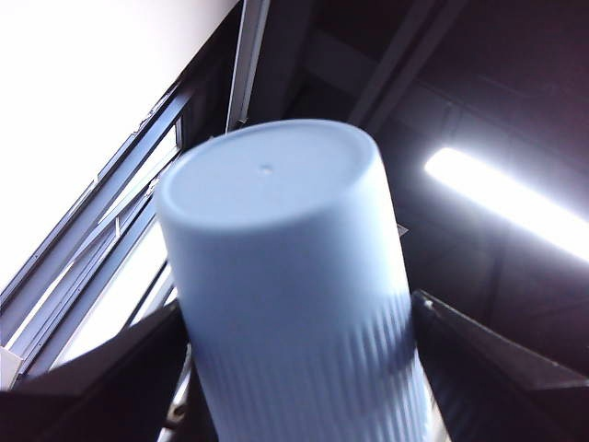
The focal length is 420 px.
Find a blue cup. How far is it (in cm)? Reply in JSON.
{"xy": [286, 277], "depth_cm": 8.9}
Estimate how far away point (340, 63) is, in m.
2.877
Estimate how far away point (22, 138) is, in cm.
113.3
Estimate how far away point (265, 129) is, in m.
0.118
